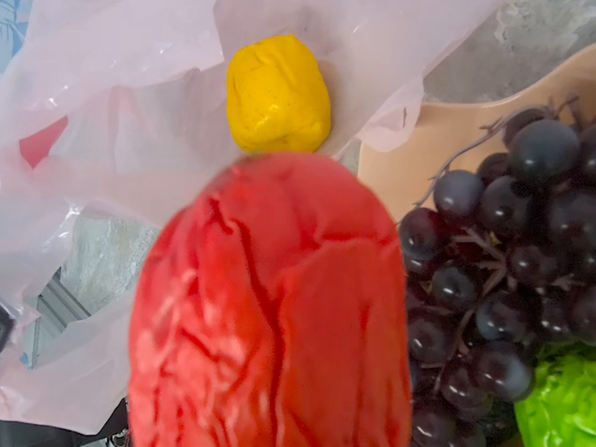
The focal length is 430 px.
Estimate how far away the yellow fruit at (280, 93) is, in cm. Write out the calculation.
Physical span ≈ 6.6 cm
Edges: (227, 95), (327, 92)
Span in the image = √((327 − 227)² + (95 − 92)²) = 100 px
Distance from the camera = focal length × physical span ÷ span in the image = 430 × 6.6 ÷ 100 = 28.4 cm
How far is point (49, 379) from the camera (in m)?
0.18
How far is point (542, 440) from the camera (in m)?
0.17
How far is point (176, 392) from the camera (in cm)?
6.7
